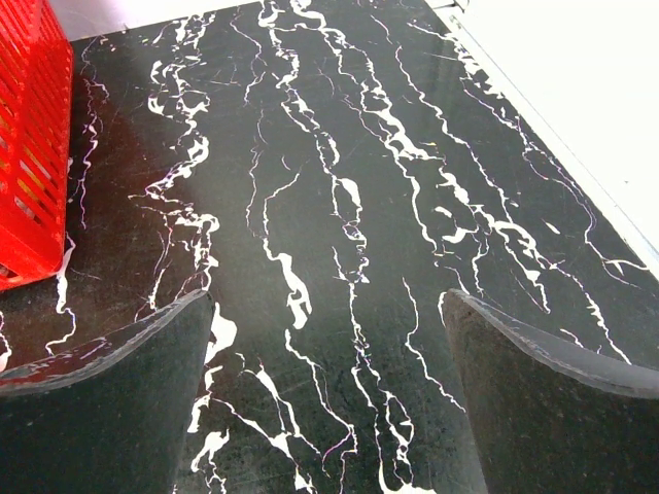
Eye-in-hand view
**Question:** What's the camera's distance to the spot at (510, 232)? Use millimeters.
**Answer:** 258 millimeters

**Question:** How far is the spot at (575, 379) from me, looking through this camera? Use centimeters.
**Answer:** 7.1 centimeters

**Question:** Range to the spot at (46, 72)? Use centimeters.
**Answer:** 30.1 centimeters

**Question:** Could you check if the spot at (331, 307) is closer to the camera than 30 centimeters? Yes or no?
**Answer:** Yes

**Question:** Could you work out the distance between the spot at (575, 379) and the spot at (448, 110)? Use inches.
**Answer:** 11.4 inches

